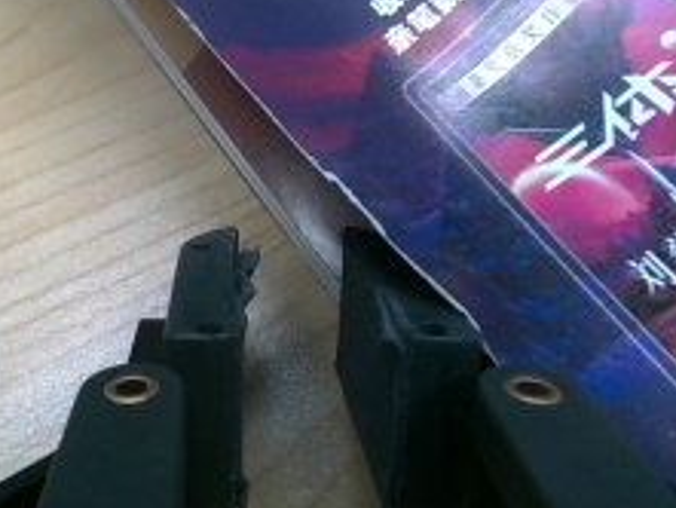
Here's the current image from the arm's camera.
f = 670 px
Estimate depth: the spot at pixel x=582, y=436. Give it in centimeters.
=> Its depth is about 6.5 cm.
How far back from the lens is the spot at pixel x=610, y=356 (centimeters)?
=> It's 7.6 cm away.
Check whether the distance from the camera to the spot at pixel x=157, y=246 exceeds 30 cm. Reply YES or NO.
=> NO.
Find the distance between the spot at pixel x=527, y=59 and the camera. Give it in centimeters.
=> Its depth is about 8.9 cm.
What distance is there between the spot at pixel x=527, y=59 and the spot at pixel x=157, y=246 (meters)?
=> Approximately 0.069 m.
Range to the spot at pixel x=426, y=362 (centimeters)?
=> Approximately 7.3 cm.
